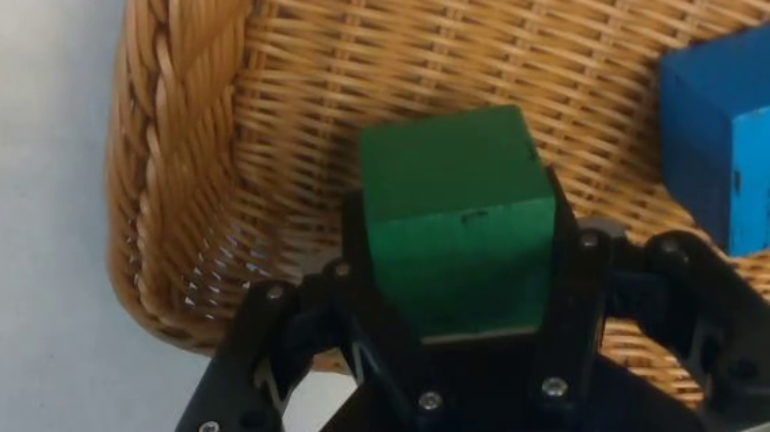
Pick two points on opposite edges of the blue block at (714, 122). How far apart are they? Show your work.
True span ≈ 6.3 cm
Edges: (714, 41), (714, 240)
Span in the image = 240 - 41 = 199 px
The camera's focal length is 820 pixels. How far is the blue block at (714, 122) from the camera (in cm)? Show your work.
Depth = focal length · true span / span in the image = 820 · 6.3 / 199 = 26.0 cm
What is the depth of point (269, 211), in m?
0.290
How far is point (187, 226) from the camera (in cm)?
26.3
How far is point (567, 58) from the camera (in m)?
0.269
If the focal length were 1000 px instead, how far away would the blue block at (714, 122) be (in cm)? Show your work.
Depth = focal length · true span / span in the image = 1000 · 6.3 / 199 = 31.7 cm
